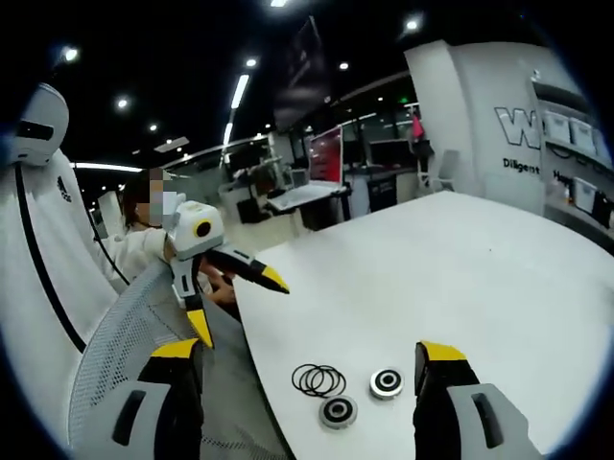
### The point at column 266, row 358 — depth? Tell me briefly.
Close to 0.261 m.

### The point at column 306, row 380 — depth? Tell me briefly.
Close to 0.218 m.

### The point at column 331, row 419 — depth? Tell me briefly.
Close to 0.151 m.

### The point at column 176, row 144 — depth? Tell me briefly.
Close to 3.703 m.

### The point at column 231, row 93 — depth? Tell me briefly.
Close to 2.744 m.

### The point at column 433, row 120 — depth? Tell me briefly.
Close to 1.787 m.

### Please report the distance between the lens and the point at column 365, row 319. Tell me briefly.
0.302 m.

